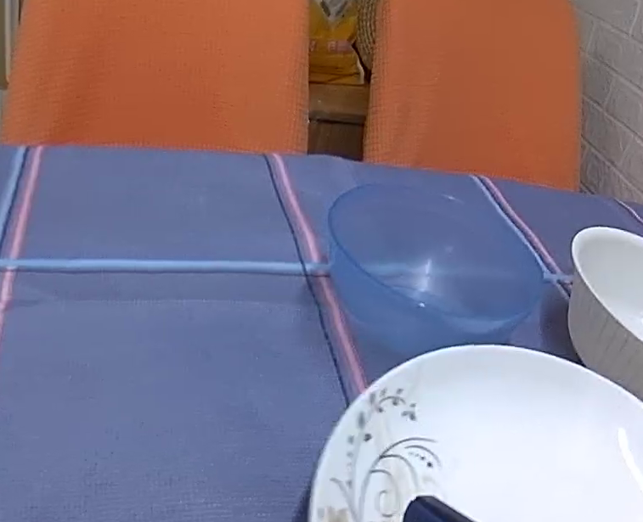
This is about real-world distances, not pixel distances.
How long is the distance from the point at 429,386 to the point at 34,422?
14.1cm

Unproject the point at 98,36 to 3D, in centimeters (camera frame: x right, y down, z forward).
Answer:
(-25.6, -27.7, 69.6)

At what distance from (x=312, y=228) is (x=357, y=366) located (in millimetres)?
101

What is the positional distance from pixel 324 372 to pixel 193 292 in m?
0.07

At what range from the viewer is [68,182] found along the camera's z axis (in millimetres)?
328

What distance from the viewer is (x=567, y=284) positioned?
36.0 centimetres

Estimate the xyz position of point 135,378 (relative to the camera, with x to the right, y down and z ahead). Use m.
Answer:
(-0.069, 0.043, 0.225)

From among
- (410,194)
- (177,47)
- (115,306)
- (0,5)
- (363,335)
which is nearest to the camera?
(115,306)

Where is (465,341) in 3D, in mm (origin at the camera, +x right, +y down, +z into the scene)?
(58, 31, 248)

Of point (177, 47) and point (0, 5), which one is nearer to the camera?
point (177, 47)

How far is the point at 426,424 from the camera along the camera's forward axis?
0.22 metres

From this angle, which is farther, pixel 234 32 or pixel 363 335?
pixel 234 32

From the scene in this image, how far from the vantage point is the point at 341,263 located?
25.3 cm

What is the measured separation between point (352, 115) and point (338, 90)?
3.69 inches

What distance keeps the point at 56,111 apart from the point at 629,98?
3.018 feet

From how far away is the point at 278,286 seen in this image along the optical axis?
0.29m

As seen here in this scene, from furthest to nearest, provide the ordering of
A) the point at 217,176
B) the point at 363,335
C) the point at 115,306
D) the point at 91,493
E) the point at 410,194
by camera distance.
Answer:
the point at 217,176
the point at 410,194
the point at 363,335
the point at 115,306
the point at 91,493

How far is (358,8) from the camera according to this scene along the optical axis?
1155mm

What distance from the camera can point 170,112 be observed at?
74.7 centimetres

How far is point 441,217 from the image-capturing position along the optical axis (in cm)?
30.8

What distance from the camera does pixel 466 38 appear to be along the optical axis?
85.6 centimetres

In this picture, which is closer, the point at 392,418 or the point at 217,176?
the point at 392,418

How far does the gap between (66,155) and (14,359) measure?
17.2cm
